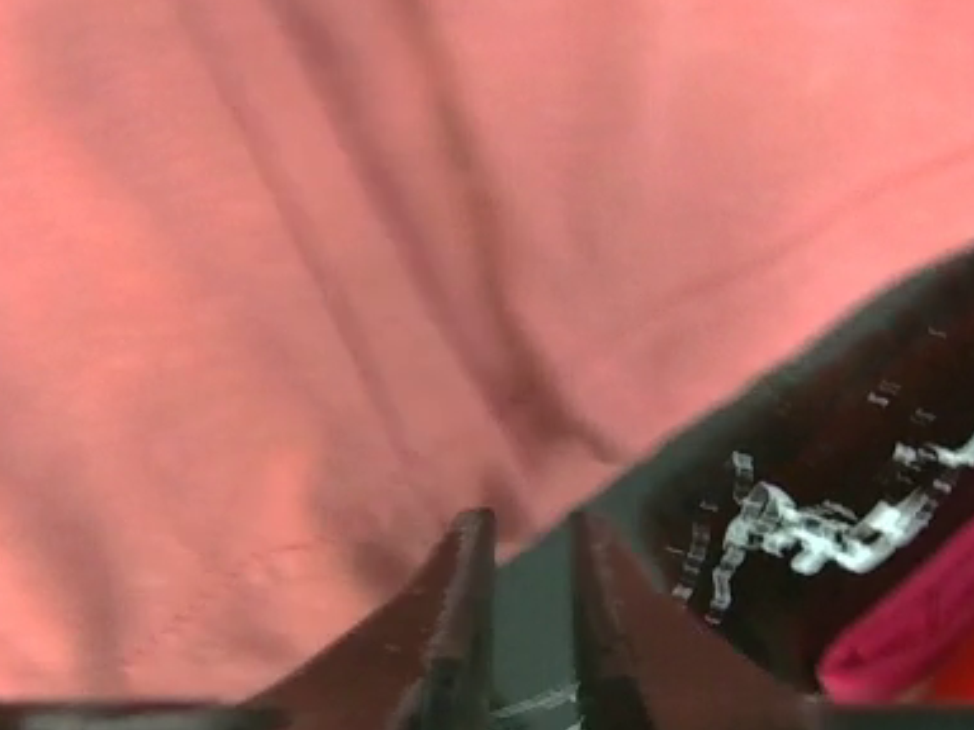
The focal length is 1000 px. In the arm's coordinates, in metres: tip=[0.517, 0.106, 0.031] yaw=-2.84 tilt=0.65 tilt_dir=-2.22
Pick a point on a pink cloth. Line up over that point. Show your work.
Pink cloth: pixel (244, 181)
Going straight down, the gripper lands at: (476, 480)
Gap right in the picture ~ -0.030 m
Gap up in the picture ~ 0.054 m
Picture right, in the arm's axes = (cos(yaw), sin(yaw)) = (cos(-2.84), sin(-2.84)) = (-0.955, -0.297)
Picture up, in the arm's axes = (-sin(yaw), cos(yaw)) = (0.297, -0.955)
Move = gap right * picture right + gap up * picture up = -0.030 * (-0.955, -0.297) + 0.054 * (0.297, -0.955) = (0.045, -0.043) m
Goal = tip + move = (0.517, 0.106) + (0.045, -0.043) = (0.562, 0.063) m
Length of the move = sqrt(0.045**2 + (-0.043)**2) = 0.062 m
Lined up already (within 0.02 m)? 0.062 >= 0.02, so no
